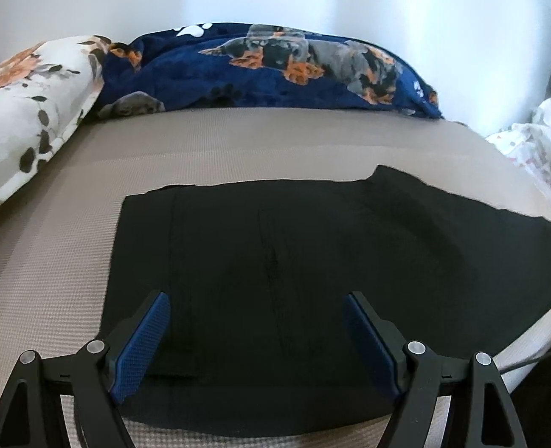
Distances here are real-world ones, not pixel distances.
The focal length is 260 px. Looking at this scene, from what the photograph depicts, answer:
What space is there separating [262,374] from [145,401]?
65mm

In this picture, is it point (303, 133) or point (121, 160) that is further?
point (303, 133)

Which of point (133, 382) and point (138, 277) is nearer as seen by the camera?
point (133, 382)

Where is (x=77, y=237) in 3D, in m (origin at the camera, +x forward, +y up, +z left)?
(0.197, -0.013, 0.188)

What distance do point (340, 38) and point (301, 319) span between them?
2.068 ft

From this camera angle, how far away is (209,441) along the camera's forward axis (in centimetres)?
10.4

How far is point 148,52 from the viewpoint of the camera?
411 mm

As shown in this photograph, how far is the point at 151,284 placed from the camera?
0.146 meters

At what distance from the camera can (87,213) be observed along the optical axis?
221 millimetres

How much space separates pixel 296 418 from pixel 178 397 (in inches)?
2.41

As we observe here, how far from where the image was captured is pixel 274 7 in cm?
46.3

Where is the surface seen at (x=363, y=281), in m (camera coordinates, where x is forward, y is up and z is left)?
(0.174, -0.040, -0.062)

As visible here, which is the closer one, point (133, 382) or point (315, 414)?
point (133, 382)

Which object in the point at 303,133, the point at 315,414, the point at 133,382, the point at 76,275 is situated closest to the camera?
the point at 133,382

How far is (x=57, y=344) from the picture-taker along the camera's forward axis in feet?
0.405

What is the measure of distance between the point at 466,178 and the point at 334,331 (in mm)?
399

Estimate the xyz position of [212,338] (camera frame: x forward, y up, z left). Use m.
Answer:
(0.132, -0.063, 0.034)

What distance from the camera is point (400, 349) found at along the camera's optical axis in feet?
0.243

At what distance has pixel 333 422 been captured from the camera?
107 mm

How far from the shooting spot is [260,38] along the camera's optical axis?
44.7 centimetres

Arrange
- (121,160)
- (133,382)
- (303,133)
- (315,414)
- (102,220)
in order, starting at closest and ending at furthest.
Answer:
(133,382)
(315,414)
(102,220)
(121,160)
(303,133)

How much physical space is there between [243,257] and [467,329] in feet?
0.602

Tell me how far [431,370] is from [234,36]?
0.610 metres
